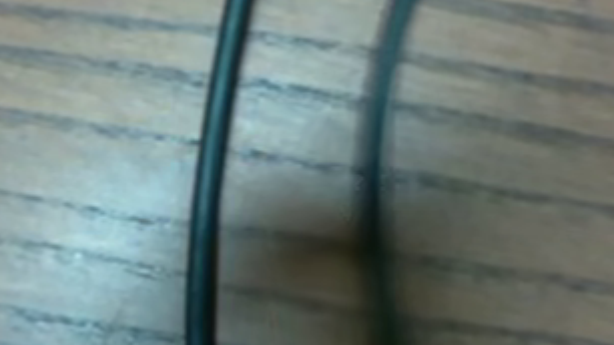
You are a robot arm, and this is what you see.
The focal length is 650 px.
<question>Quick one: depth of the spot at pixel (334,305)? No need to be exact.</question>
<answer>Its depth is about 100 millimetres.</answer>
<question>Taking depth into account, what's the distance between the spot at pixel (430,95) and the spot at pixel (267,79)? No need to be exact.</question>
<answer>I get 26 millimetres.</answer>
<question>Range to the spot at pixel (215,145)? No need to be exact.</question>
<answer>100 millimetres from the camera.</answer>
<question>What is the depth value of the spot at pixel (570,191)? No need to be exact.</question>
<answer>I'd say 104 millimetres.</answer>
